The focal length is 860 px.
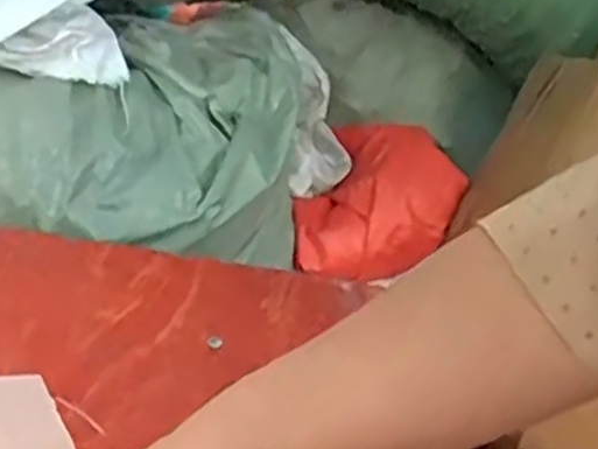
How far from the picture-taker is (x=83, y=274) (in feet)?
2.060

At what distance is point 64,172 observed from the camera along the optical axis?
28.07 inches

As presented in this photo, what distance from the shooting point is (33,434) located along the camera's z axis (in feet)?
1.098

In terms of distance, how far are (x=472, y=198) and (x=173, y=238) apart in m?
0.459

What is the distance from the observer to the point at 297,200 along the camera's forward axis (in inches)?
44.00

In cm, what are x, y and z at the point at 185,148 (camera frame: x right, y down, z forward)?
(-10.4, -7.0, 79.3)

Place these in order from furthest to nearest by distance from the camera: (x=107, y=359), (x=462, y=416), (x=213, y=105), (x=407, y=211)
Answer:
(x=407, y=211), (x=213, y=105), (x=107, y=359), (x=462, y=416)

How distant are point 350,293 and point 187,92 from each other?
1.025 feet

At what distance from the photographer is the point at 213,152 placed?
816mm

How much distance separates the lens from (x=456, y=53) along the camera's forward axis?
1.201 meters

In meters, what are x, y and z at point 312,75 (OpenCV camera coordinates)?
(0.019, -0.205, 1.184)

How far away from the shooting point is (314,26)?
1211 millimetres

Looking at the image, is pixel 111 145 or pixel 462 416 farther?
pixel 111 145

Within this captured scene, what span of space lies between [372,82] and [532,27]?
0.231 m

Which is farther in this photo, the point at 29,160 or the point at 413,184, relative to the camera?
the point at 413,184

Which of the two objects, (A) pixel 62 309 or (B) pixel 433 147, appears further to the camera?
(B) pixel 433 147

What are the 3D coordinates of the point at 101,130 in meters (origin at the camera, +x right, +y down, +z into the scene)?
(-0.170, -0.082, 0.741)

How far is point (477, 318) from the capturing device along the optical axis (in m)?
0.265

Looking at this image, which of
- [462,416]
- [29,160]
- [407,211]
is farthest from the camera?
[407,211]

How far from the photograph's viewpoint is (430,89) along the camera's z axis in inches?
48.21

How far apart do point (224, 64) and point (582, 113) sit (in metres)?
0.391

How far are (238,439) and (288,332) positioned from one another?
319 mm

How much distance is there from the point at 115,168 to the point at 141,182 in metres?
0.026
